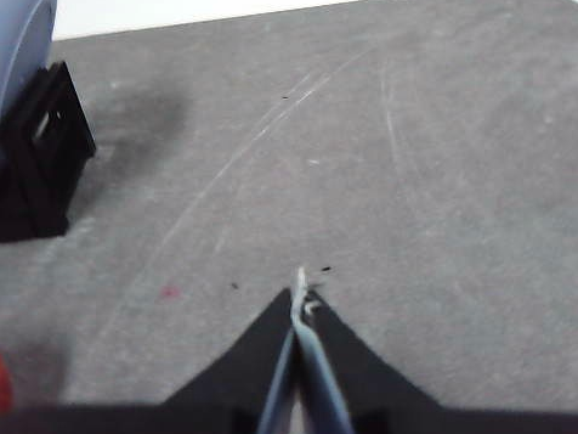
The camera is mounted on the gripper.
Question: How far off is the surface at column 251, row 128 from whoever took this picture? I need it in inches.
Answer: around 18.3 in

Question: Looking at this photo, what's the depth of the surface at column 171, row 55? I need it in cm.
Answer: around 63.2 cm

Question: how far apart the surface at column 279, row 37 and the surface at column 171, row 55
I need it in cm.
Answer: around 12.9 cm

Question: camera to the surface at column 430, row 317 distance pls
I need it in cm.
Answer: around 27.6 cm

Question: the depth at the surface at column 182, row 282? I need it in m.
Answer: around 0.317 m

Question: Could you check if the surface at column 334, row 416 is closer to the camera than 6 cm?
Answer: nope

